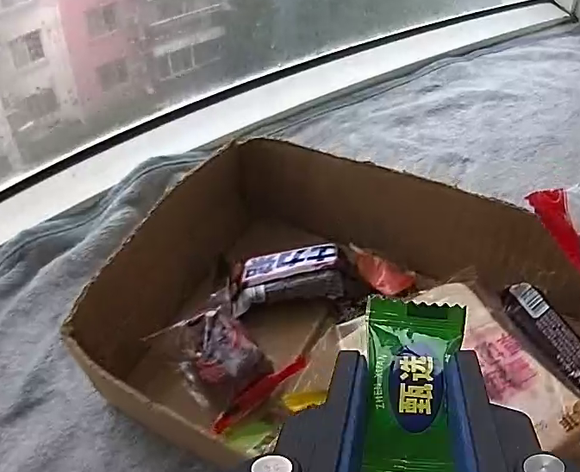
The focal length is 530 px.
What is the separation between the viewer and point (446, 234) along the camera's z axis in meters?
0.287

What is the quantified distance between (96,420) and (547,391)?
0.724 feet

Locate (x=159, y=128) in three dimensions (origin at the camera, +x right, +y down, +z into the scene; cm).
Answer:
(-10.5, -8.3, 40.4)

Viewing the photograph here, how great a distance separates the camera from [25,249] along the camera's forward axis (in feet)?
1.084

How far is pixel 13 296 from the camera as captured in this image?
31.4cm

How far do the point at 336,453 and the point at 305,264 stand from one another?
20.2cm

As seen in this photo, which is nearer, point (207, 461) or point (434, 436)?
point (434, 436)

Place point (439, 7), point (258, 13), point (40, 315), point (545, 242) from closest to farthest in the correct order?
1. point (545, 242)
2. point (40, 315)
3. point (258, 13)
4. point (439, 7)

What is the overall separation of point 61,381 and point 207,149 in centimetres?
20.5

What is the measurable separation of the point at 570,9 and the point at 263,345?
621 millimetres

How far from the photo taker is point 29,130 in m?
0.348

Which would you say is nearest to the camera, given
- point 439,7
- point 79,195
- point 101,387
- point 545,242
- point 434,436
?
point 434,436

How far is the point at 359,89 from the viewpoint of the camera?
463 millimetres

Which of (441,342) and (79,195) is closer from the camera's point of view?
(441,342)

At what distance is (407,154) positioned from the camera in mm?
397

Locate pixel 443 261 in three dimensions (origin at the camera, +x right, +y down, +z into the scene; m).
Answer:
(0.088, 0.015, 0.297)

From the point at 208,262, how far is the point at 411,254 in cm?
12.0

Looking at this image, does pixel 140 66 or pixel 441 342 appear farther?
pixel 140 66

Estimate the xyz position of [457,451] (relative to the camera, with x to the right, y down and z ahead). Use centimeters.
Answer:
(2.9, 3.9, 8.7)

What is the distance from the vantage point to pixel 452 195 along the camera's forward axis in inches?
10.77

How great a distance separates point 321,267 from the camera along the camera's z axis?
281 millimetres

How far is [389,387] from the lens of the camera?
0.371 feet

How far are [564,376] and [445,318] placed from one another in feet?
0.437
